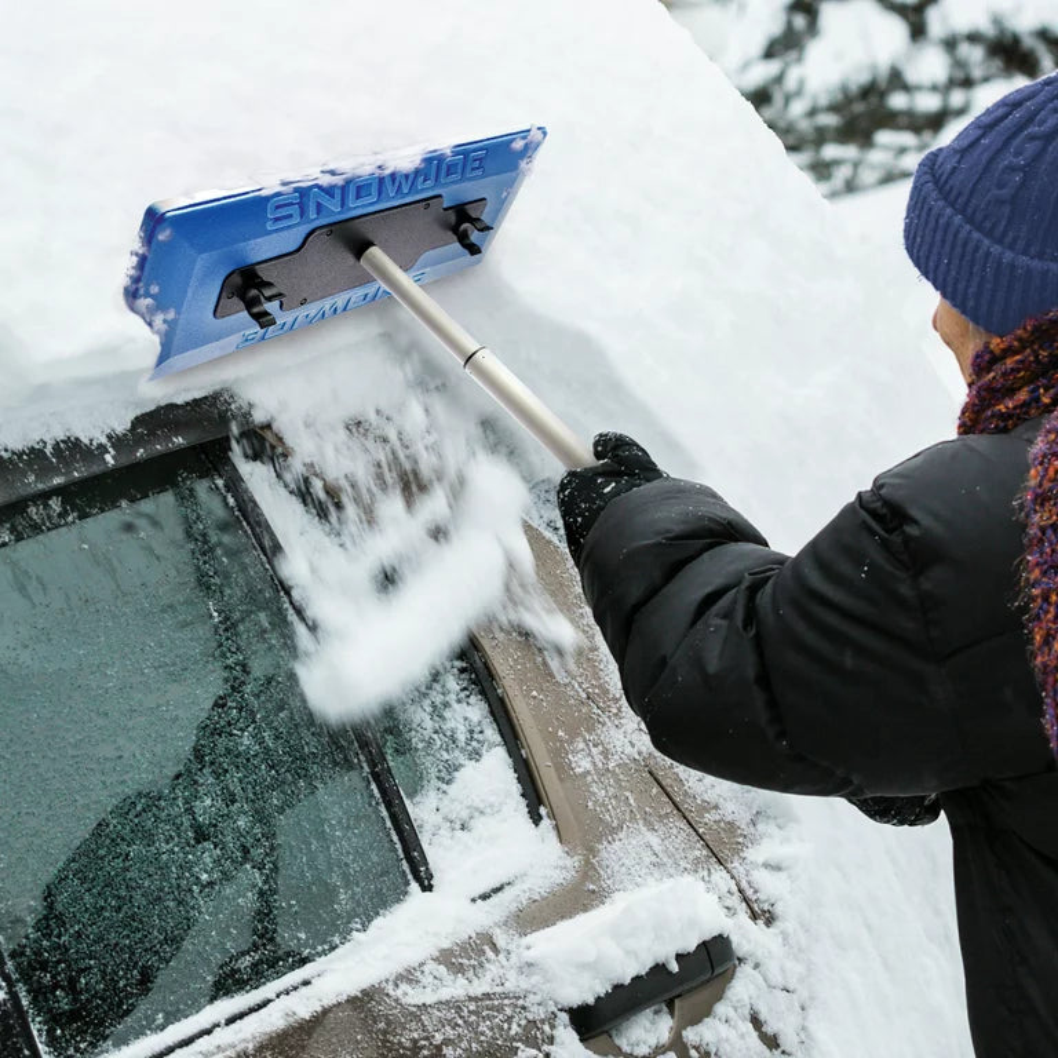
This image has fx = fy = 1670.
- Along the viewing direction, how far away is the jacket sleeve? Use centimetres. Number only.
= 146
- Along the viewing direction, how far away is the spot at pixel (143, 50)? Use centimetres. Number only.
= 193
- Along the viewing direction, how far away is the silver metal pole at (481, 362)? Use centimetres. Number only.
= 192
- Along the viewing direction, how far away is the snow broom? Use centimetres. Number only.
= 195
- Along the viewing direction, how far away is the black glove at (602, 485)? Use centimetres. Number only.
= 174
- Along the viewing direction, how far away is the spot at pixel (639, 587)? Use centimetres. Number only.
= 160
- What is the distance between the camera and the spot at pixel (1022, 908)? Use centimetres. Number only.
= 147
